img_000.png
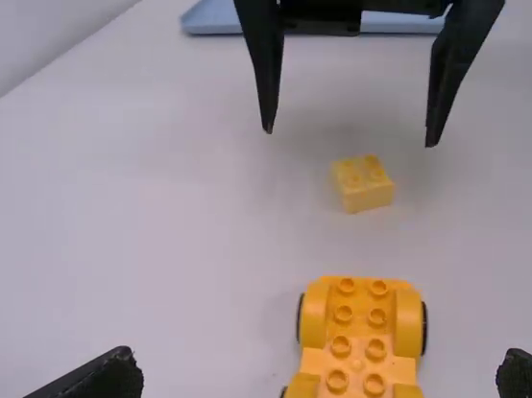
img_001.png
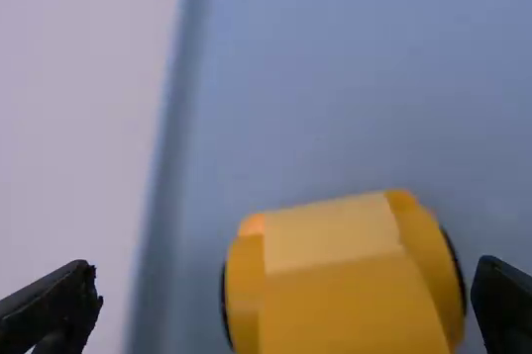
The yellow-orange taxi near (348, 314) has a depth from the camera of 0.076 m.
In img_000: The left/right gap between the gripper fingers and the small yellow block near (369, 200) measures 0.035 m right.
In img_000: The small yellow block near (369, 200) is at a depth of 0.251 m.
